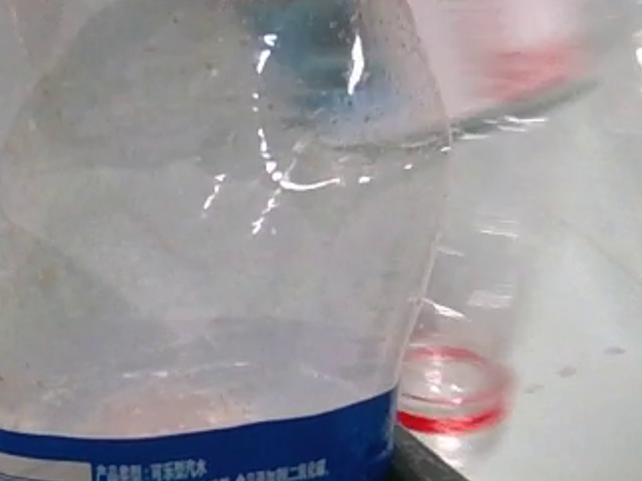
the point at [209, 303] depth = 102 mm
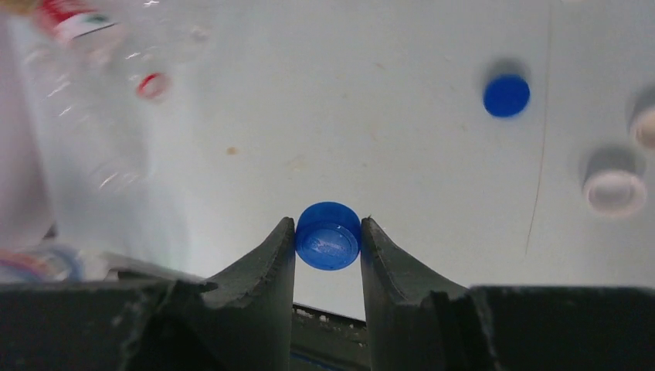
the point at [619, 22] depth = 207 mm
